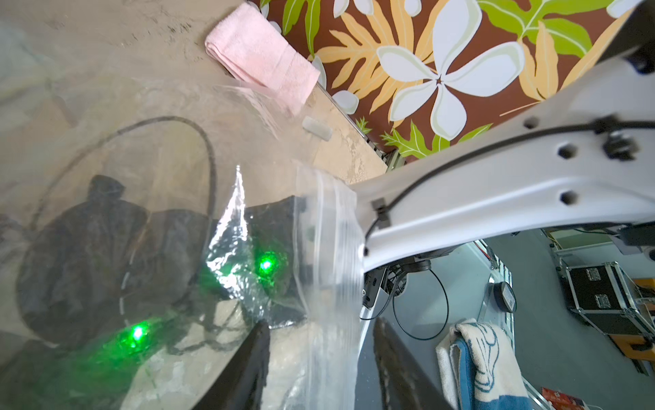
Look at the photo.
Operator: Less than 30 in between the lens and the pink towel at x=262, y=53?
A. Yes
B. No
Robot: A. Yes
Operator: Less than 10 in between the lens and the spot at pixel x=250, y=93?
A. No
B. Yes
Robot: A. No
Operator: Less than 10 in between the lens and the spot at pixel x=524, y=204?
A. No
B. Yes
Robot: B. Yes
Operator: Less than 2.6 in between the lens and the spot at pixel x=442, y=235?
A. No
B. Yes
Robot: A. No
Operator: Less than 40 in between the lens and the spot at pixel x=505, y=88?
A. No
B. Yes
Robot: B. Yes
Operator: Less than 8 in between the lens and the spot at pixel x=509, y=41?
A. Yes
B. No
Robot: B. No
